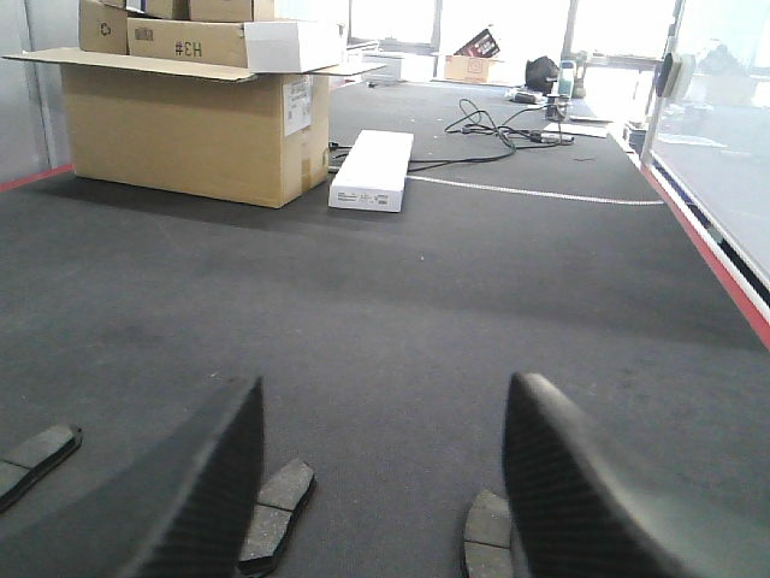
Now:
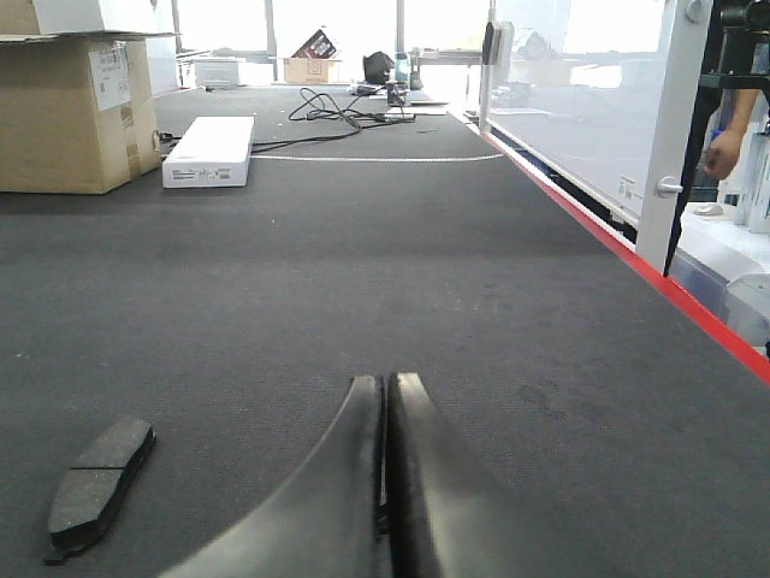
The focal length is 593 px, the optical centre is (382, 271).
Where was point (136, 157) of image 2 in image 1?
[308, 174]
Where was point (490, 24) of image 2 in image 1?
[669, 56]
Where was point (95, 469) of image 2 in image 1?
[272, 507]
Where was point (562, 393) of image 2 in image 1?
hidden
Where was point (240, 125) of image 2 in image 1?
[400, 145]
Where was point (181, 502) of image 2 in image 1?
[333, 552]
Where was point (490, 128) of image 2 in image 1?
[653, 162]
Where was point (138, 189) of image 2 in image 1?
[308, 205]
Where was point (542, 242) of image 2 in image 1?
[690, 324]
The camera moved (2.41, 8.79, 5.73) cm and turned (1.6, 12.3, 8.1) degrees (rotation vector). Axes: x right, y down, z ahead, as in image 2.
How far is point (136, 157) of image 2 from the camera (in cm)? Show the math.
In image 1: (308, 174)
Lens distortion: small
With the camera's turn undone = (308, 174) rotated by (-1.6, -12.3, -8.1) degrees = (161, 207)
Disparity in y = 207 - 157 = 50 px
Pixels from centre = 207 - 271 = -64 px
Depth = (focal length × move down - pixels from centre × move ahead) / disparity = (593 × 8.79 - (-64) × 5.73) / 50 = (5212.47 - (-366.72)) / 50 = 5579.19 / 50 = 111.6 cm
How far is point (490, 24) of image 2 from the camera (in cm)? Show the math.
In image 1: (669, 56)
Lens distortion: small
With the camera's turn undone = (669, 56) rotated by (-1.6, -12.3, -8.1) degrees = (495, 62)
Disparity in y = 62 - 24 = 38 px
Pixels from centre = 62 - 271 = -209 px
Depth = (focal length × move down - pixels from centre × move ahead) / disparity = (593 × 8.79 - (-209) × 5.73) / 38 = (5212.47 - (-1197.57)) / 38 = 6410.04 / 38 = 168.7 cm
